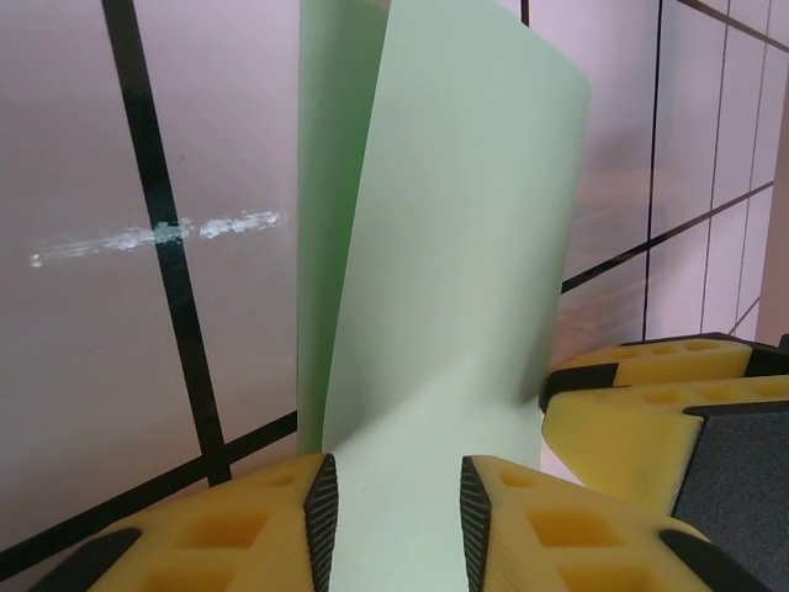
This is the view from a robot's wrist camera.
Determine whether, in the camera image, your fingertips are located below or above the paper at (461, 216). below
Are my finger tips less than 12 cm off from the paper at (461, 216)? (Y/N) Y
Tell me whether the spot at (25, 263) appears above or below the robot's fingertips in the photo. above
